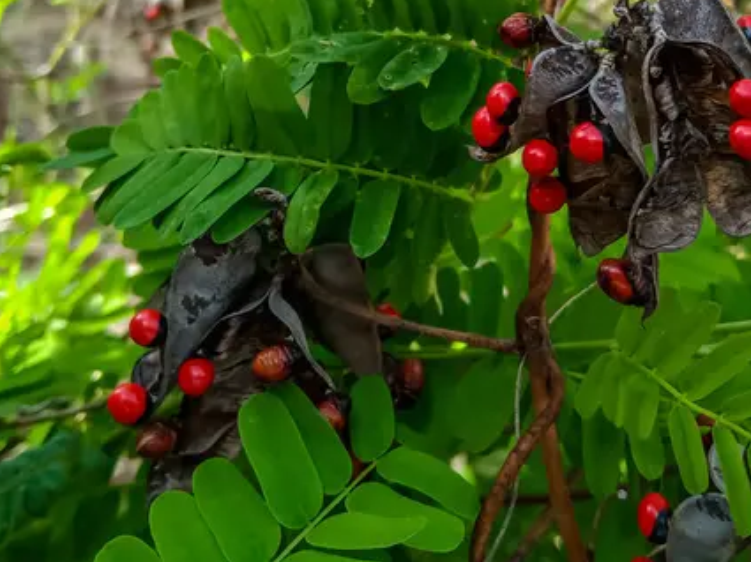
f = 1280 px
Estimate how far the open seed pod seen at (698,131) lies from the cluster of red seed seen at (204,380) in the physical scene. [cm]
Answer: 7.5 centimeters.
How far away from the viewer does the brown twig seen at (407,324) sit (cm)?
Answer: 18.3 centimeters.
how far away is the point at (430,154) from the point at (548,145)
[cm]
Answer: 4.0 centimeters.
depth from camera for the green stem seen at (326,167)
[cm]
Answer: 19.1 centimeters.
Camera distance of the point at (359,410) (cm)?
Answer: 18.6 centimeters.
